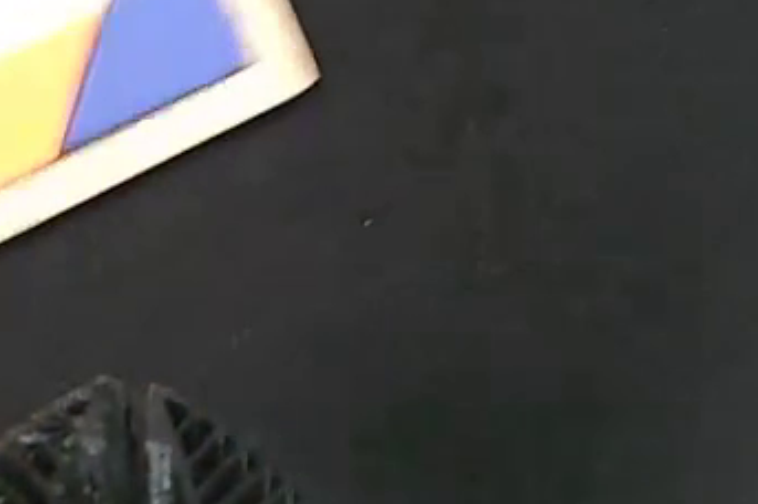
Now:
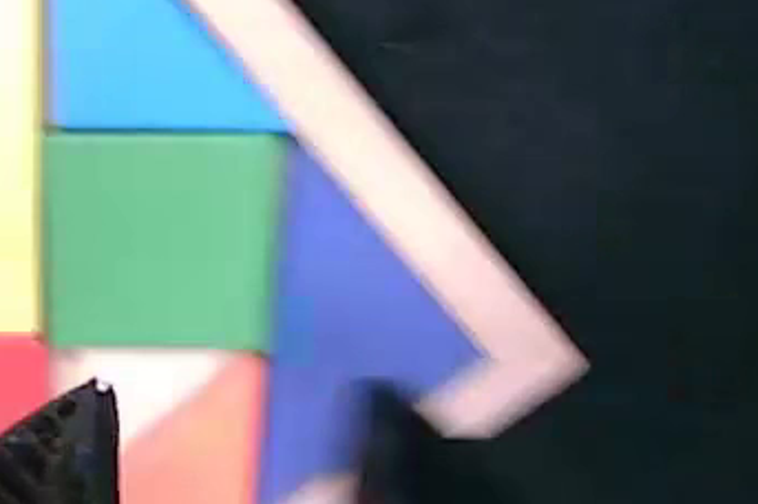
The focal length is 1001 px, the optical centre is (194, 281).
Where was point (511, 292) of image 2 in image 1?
[283, 21]
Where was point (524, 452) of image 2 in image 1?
[263, 169]
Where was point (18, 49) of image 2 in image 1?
out of view
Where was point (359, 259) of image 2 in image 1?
out of view
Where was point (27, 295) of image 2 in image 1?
out of view
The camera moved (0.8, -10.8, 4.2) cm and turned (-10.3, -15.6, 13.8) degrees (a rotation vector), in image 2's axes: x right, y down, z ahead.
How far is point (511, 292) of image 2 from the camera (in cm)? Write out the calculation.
In image 1: (283, 21)
Lens distortion: small
Without the rotation = (283, 21) rotated by (10.3, 15.6, -13.8) degrees = (488, -255)
Parallax in y = -255 - 292 = -547 px
Pixels from centre = -255 - 281 = -536 px
Depth = (focal length × move down - pixels from centre × move ahead) / parallax = (1001 × (-10.8) - (-536) × 4.2) / (-547) = (-10810.8 - (-2251.2)) / (-547) = -8559.6 / (-547) = 15.6 cm
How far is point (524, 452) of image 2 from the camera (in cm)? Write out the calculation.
In image 1: (263, 169)
Lens distortion: small
Without the rotation = (263, 169) rotated by (10.3, 15.6, -13.8) degrees = (500, -80)
Parallax in y = -80 - 452 = -532 px
Pixels from centre = -80 - 281 = -361 px
Depth = (focal length × move down - pixels from centre × move ahead) / parallax = (1001 × (-10.8) - (-361) × 4.2) / (-532) = (-10810.8 - (-1516.2)) / (-532) = -9294.6 / (-532) = 17.5 cm
